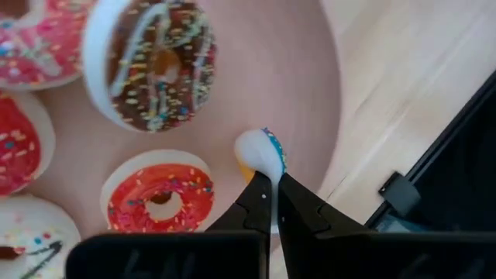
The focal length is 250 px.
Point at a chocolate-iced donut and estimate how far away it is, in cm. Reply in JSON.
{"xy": [145, 27], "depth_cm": 7.1}
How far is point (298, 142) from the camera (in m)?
0.153
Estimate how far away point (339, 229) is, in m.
0.060
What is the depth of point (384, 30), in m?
0.143
